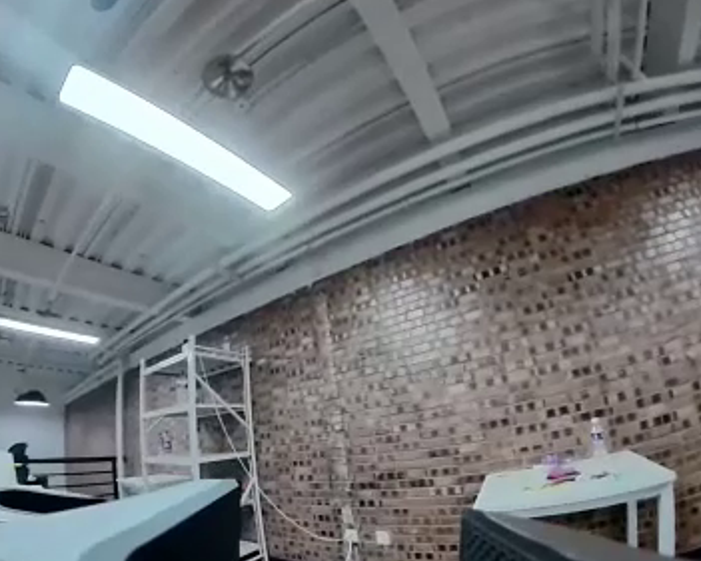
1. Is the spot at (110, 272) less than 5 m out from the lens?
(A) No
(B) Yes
(B) Yes
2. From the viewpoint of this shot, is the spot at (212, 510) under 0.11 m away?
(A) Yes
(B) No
(A) Yes
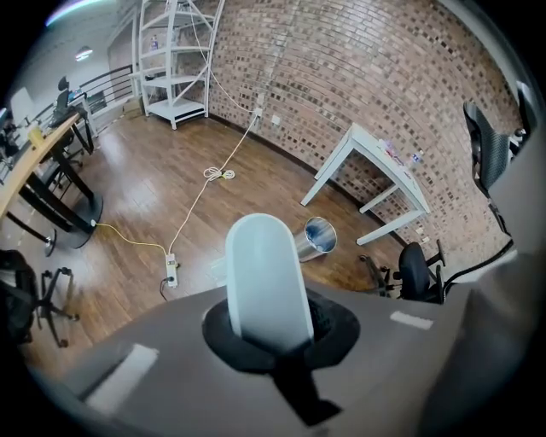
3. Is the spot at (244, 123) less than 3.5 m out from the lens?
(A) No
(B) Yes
(B) Yes
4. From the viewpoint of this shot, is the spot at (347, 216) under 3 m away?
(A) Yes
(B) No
(A) Yes
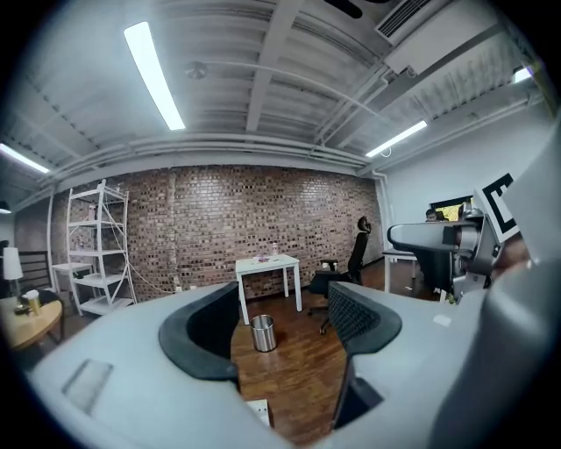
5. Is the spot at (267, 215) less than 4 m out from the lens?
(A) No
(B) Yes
(B) Yes
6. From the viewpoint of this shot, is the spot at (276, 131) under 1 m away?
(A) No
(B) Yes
(A) No
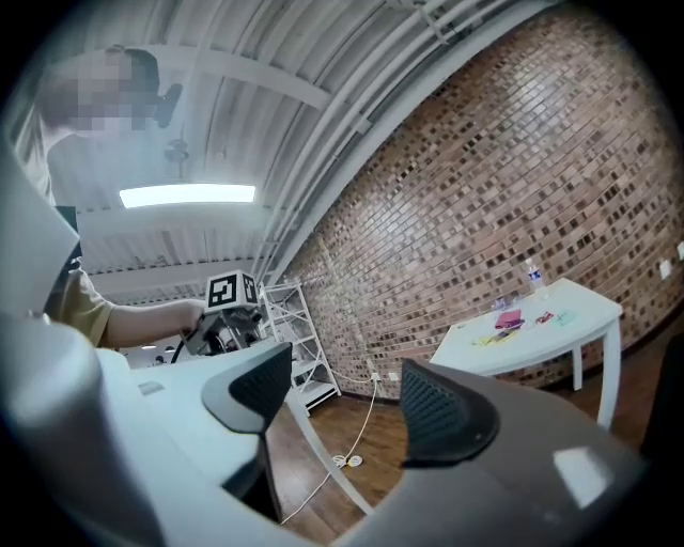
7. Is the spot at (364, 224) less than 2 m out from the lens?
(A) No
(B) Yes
(B) Yes
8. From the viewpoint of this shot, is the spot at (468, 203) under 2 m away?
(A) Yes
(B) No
(A) Yes
